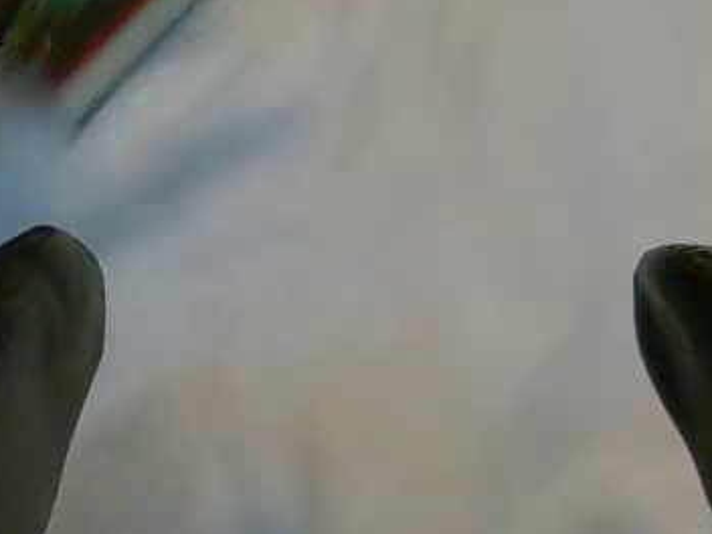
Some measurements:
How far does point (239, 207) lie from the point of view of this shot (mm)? 226mm
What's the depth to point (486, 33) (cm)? 25.0cm
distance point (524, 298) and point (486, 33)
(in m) 0.092m
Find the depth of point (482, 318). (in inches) 8.0in
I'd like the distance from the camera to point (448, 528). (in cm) 18.9cm
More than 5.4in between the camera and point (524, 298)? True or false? true
